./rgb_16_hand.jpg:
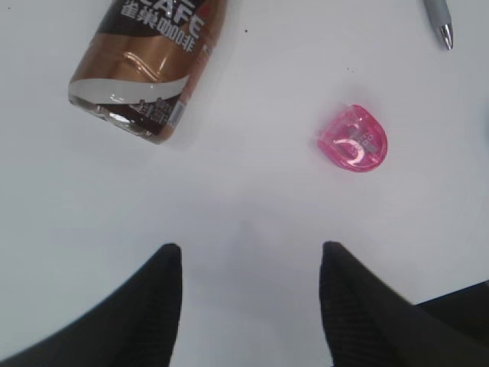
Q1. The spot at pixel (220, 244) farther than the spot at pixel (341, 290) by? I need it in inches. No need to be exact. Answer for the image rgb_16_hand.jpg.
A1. Approximately 6 inches.

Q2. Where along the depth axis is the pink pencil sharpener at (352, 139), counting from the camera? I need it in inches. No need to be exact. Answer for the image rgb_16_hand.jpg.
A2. Approximately 10 inches.

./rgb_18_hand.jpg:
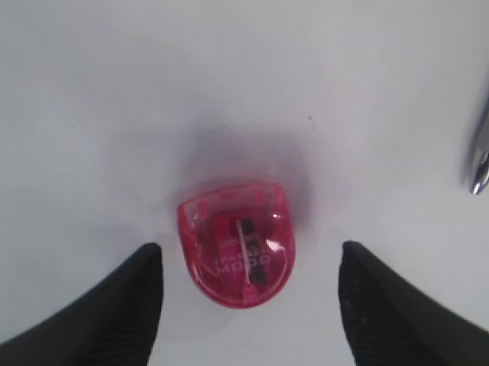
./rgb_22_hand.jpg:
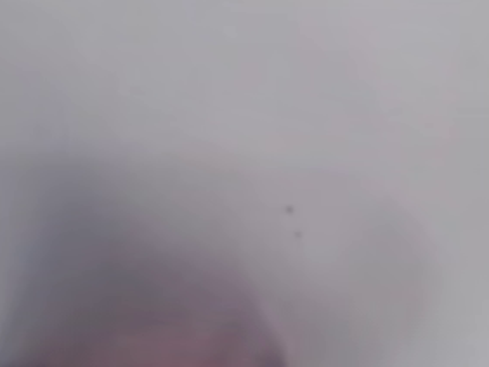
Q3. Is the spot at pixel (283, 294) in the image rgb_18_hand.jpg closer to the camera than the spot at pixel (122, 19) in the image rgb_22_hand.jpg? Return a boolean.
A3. False

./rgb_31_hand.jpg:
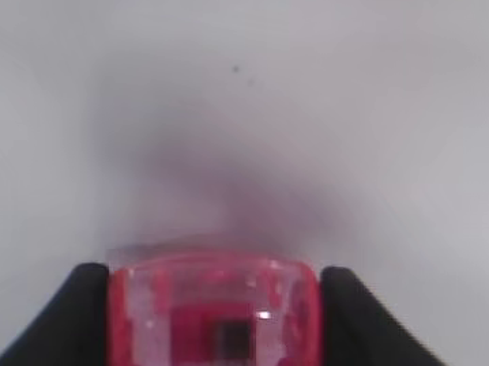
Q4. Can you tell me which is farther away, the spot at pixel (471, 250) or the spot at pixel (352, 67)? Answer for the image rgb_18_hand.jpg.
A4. The spot at pixel (471, 250).

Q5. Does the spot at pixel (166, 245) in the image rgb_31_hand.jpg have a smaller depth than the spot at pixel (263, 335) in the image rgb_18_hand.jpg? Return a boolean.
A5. True

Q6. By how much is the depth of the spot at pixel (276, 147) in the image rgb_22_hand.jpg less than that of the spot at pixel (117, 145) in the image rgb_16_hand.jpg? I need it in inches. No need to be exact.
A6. 5 inches.

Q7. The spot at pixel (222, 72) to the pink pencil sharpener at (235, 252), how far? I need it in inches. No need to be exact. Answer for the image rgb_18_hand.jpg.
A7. Approximately 2 inches.

